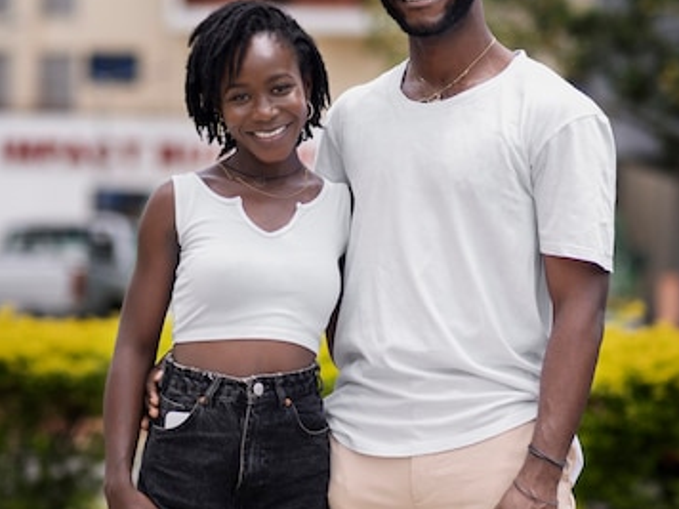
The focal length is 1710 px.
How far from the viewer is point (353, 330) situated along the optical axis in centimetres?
346

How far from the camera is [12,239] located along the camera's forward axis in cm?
2564

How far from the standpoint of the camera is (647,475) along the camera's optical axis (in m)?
7.25

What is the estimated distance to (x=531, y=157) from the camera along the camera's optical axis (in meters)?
3.33

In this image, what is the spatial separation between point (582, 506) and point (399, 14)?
4238 mm

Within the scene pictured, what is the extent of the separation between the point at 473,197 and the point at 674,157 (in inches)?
776

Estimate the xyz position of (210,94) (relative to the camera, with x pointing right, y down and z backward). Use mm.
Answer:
(-270, -336, -3588)

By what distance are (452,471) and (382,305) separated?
0.36 metres

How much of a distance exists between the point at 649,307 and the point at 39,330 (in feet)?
73.6

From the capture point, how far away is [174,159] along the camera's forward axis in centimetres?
3013

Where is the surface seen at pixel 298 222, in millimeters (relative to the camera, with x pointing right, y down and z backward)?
(-84, -66, -3491)

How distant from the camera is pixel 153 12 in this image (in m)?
32.2

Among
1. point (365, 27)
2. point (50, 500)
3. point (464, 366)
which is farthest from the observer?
point (365, 27)

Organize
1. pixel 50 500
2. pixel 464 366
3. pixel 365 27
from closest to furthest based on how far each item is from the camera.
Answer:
pixel 464 366 < pixel 50 500 < pixel 365 27

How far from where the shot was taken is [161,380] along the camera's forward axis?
347 cm

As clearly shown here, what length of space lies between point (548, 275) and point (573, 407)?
0.26 meters

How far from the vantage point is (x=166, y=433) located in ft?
11.2

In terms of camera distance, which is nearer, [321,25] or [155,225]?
[155,225]

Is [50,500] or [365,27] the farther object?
[365,27]

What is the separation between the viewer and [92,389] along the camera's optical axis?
770 centimetres

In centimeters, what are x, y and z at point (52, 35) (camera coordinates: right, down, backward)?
(-544, -416, -3235)

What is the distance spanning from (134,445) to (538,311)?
2.83ft

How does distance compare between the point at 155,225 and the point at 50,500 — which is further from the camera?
the point at 50,500
